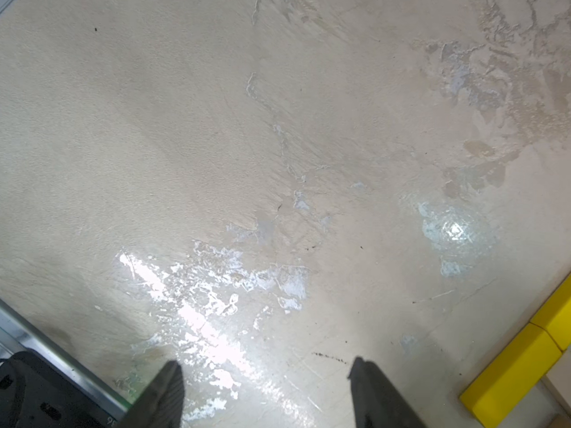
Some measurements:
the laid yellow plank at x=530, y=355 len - 9.0cm
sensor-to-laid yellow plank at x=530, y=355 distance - 25.4cm
